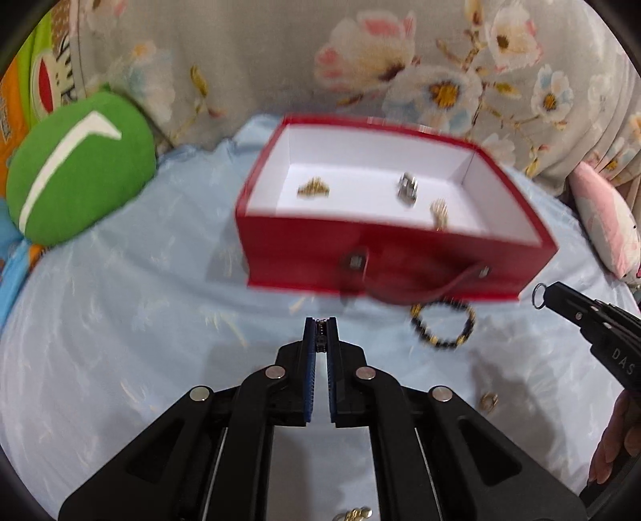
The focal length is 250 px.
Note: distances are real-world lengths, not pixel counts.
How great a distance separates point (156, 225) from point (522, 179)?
0.758m

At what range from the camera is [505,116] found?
371 mm

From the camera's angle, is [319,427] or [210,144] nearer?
[319,427]

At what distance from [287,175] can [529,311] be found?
1.292 feet

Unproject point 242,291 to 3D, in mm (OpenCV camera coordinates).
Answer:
(-75, 31, 229)

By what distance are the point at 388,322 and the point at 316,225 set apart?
106mm

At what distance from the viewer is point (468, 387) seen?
16.5cm

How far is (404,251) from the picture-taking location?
0.618 ft

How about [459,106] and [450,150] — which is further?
[459,106]

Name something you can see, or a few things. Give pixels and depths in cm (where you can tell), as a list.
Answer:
- gold ring (490, 401)
- black-and-gold bead bracelet (443, 325)
- pink pillow (609, 221)
- open red box (305, 257): 20.1 cm
- green cushion (80, 168)

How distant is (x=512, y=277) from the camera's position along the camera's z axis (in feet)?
0.681

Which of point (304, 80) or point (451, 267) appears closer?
point (451, 267)

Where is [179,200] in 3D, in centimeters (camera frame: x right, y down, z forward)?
(-21.0, -8.8, 31.7)

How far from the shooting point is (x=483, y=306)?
22.1 cm

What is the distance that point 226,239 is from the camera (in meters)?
0.276

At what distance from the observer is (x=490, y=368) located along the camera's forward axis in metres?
0.175

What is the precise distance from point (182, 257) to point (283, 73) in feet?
1.171

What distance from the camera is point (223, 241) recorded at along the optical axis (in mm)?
275
